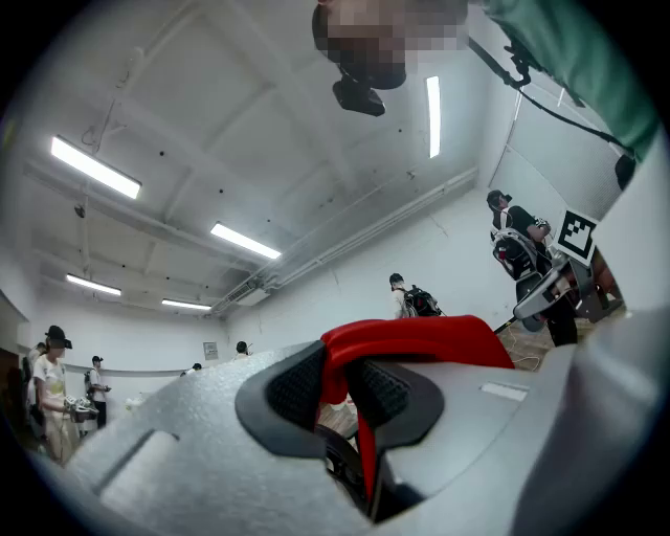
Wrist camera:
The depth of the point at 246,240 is 2.16 m.
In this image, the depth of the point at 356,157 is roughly 2.66 m.
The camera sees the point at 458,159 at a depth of 2.76 m.
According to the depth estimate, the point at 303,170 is 2.52 m from the camera.
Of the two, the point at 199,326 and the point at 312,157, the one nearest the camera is the point at 312,157.
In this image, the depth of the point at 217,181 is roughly 2.01 m.
